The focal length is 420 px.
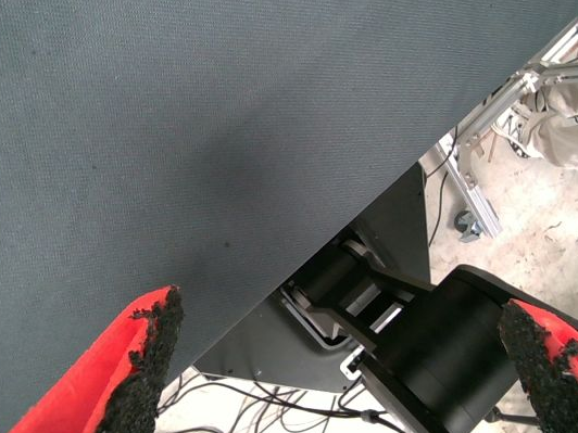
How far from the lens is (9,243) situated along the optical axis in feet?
0.456

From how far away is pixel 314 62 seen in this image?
16.2cm

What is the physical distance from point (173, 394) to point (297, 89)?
118.5 cm

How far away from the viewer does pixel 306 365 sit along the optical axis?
0.911 meters

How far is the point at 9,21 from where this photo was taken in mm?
126

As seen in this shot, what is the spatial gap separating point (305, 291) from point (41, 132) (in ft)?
2.420

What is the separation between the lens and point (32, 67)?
0.130 m

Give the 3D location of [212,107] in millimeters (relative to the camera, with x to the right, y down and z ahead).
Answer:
(-27, -39, 152)

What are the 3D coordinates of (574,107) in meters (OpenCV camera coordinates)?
(0.879, -0.335, 1.253)

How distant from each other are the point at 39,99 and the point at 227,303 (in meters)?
0.097

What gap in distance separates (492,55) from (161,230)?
0.165 meters

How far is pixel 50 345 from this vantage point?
151mm

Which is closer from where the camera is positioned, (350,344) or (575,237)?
(350,344)

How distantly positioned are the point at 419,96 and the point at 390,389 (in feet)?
1.086

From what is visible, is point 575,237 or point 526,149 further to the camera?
point 575,237

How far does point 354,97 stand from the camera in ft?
0.561

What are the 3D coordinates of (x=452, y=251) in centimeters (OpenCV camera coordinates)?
(56.1, 11.9, 143.2)

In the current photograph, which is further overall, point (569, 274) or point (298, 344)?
point (569, 274)

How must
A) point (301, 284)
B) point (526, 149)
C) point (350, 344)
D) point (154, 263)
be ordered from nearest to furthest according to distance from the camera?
1. point (154, 263)
2. point (301, 284)
3. point (350, 344)
4. point (526, 149)

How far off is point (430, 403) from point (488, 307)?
0.371ft

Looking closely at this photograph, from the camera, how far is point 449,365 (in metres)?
0.419

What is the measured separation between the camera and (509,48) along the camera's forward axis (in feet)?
0.629

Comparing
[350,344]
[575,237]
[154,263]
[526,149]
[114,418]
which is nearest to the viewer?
[114,418]
